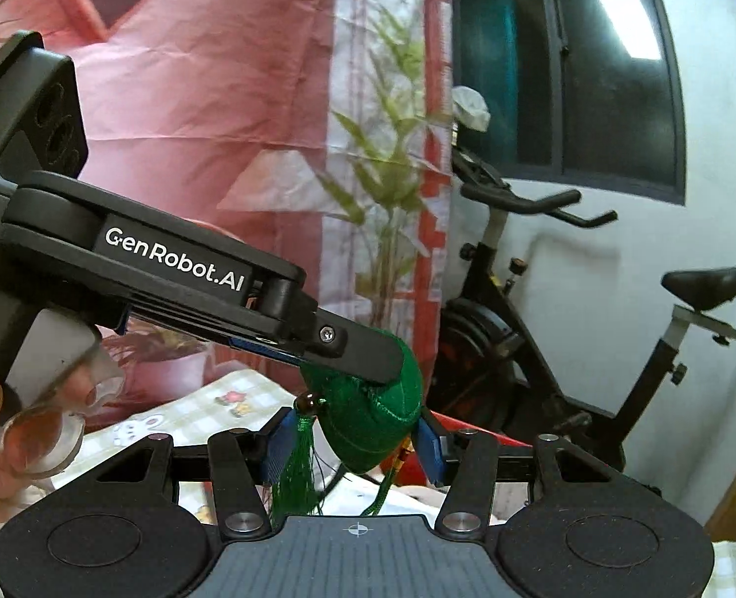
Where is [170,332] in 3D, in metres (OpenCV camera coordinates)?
(-0.357, 0.056, 0.599)

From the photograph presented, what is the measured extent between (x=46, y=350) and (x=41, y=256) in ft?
0.103

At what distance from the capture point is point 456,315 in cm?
111.2

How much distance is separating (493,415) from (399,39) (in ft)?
3.581

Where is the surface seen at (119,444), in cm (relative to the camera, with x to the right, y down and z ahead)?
(-36.5, 20.7, 42.1)

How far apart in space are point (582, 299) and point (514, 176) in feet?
1.812

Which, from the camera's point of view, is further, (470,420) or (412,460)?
(470,420)

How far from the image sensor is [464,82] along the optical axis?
1.486m

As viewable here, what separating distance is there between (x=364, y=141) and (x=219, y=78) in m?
0.347

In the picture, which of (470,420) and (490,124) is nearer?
(470,420)

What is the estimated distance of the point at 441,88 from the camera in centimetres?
86.9

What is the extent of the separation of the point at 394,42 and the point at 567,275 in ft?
2.879

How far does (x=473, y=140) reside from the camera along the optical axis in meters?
1.453

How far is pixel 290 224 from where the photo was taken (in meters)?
0.712

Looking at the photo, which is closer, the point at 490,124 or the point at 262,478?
the point at 262,478

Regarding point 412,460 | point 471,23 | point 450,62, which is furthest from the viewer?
point 471,23

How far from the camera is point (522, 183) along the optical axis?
1217mm

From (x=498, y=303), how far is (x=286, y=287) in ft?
3.303

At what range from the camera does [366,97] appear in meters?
0.744

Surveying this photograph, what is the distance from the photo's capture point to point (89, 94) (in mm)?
404

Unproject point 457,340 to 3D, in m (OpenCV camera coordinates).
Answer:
(0.275, 0.125, 1.114)

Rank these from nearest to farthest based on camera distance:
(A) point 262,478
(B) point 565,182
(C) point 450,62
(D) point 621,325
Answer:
(A) point 262,478, (C) point 450,62, (D) point 621,325, (B) point 565,182

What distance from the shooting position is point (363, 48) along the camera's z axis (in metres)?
0.707
